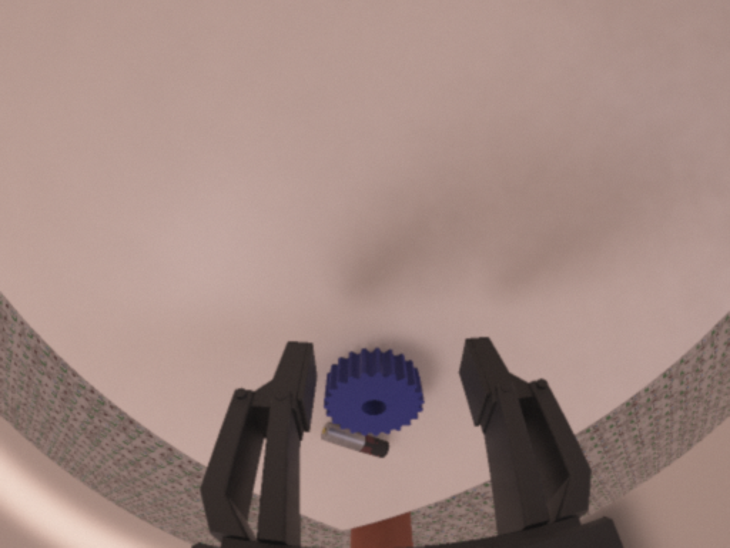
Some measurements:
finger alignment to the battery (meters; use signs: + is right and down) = [-0.017, 0.107]
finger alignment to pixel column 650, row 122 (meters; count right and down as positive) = [0.146, -0.115]
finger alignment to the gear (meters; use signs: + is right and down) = [-0.006, 0.035]
